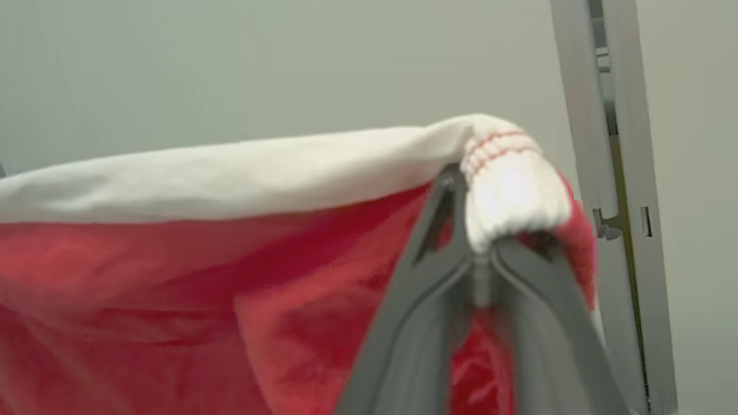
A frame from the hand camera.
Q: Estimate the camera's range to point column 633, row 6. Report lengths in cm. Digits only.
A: 38.0
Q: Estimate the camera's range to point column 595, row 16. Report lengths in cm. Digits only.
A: 39.5
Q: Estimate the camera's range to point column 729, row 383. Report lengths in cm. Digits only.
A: 47.1
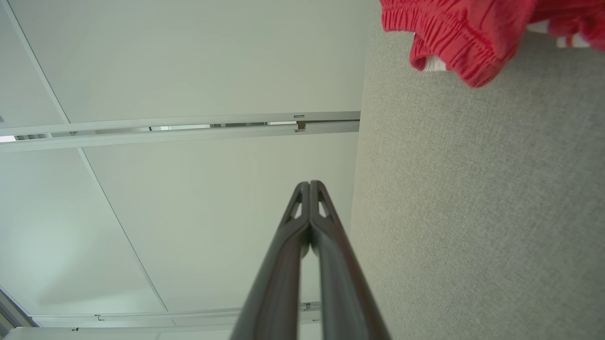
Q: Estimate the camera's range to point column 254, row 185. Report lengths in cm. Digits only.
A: 88.8
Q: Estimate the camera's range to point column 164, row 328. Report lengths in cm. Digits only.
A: 128.5
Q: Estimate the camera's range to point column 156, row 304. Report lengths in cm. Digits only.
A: 117.9
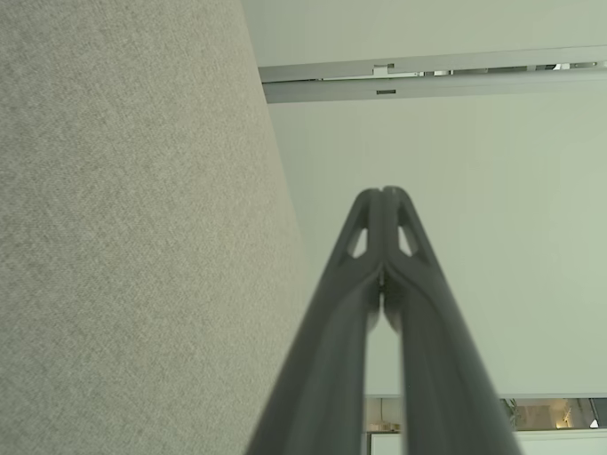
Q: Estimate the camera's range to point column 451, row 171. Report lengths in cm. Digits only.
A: 82.3
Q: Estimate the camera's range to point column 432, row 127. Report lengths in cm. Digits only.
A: 76.8
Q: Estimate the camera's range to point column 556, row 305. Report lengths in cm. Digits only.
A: 102.2
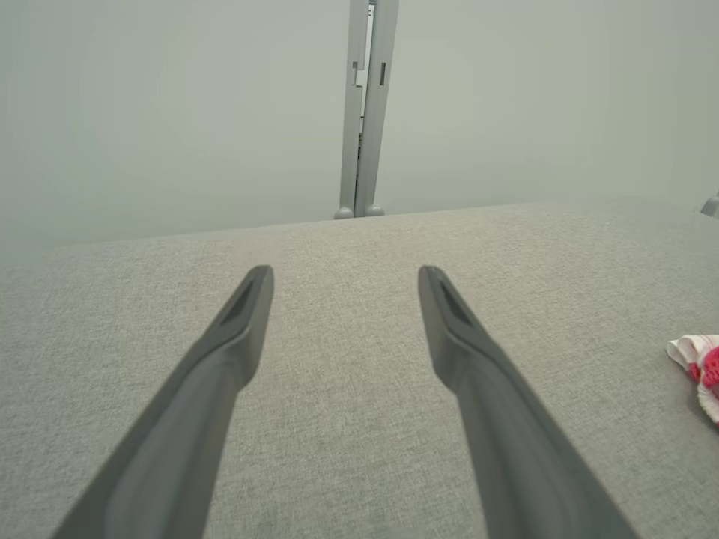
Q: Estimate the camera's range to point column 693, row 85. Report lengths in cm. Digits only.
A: 78.9
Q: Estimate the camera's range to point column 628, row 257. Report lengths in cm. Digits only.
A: 37.8
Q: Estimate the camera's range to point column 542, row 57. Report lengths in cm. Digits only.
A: 66.7
